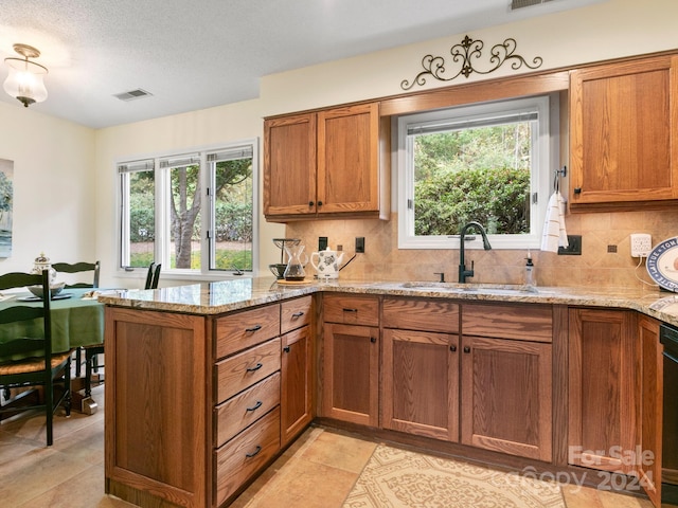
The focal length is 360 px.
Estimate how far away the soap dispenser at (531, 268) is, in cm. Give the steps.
Endpoints: (529, 251), (531, 289)
Real size ≈ 25.6 cm
Size in pixels = √((531 - 529)² + (289 - 251)²) = 38 px
Distance from the camera = focal length · real size / size in pixels = 360 · 25.6 / 38 = 242.5 cm
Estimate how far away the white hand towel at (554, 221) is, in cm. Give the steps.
Endpoints: (557, 191), (554, 252)
Real size ≈ 37.9 cm
Size in pixels = √((557 - 554)² + (252 - 191)²) = 61 px
Distance from the camera = focal length · real size / size in pixels = 360 · 37.9 / 61 = 223.7 cm
